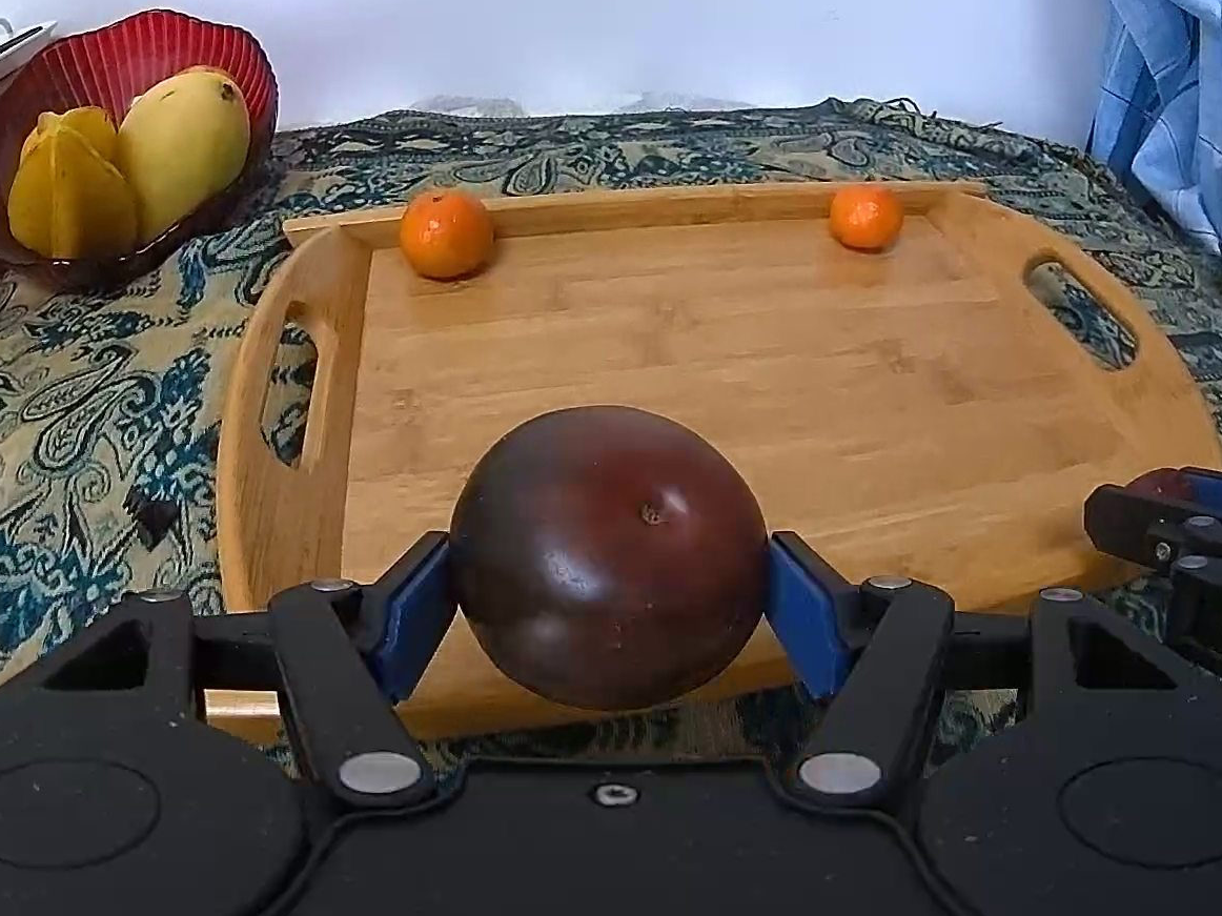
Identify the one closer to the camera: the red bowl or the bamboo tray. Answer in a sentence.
That's the bamboo tray.
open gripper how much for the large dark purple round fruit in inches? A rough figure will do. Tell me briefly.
2 inches wide.
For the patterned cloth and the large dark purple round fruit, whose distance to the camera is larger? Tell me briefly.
the patterned cloth
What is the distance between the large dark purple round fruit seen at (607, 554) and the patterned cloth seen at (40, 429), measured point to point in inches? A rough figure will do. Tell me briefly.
About 11 inches, straight-line.
